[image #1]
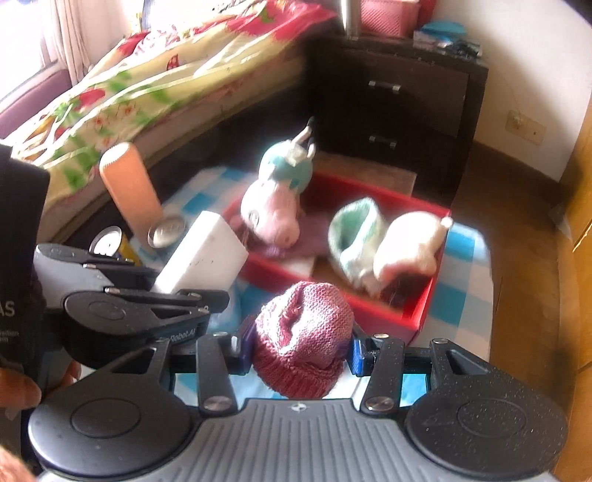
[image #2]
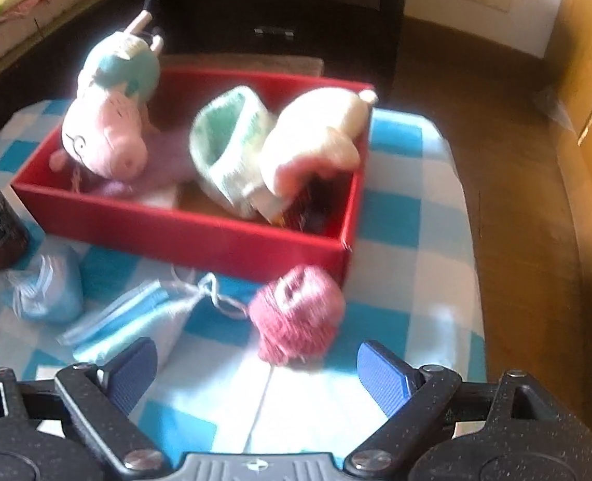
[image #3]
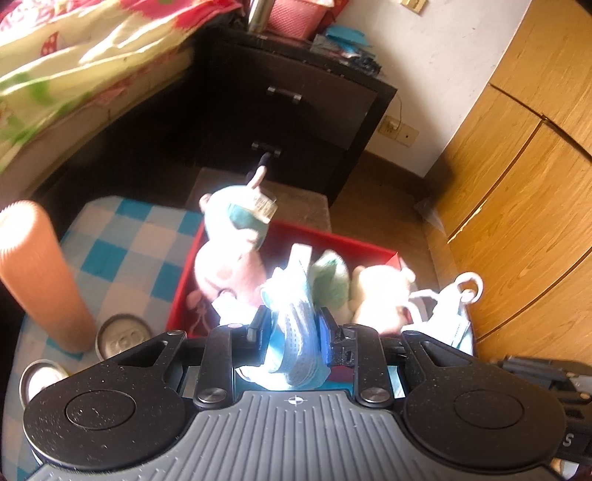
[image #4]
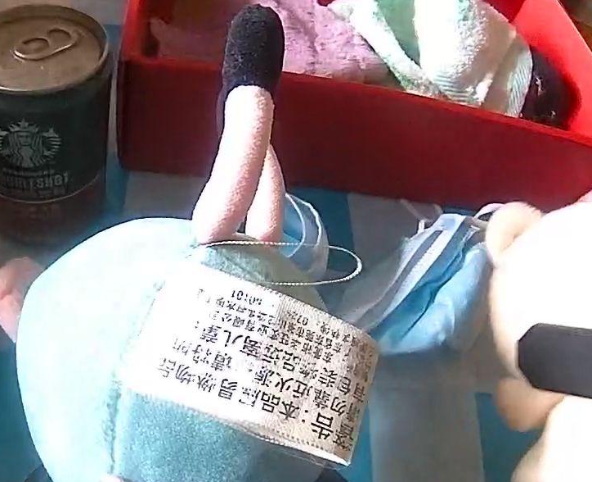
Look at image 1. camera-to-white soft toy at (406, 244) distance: 0.285 m
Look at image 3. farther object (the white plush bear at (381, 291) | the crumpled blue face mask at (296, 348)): the white plush bear
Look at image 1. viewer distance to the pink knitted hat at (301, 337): 0.103 m
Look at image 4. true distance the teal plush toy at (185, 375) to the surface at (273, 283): 0.025 m
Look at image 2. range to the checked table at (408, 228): 0.316 m
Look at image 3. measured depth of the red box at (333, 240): 0.377 m
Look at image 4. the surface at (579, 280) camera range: 0.162 m
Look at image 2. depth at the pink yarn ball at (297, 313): 0.226 m
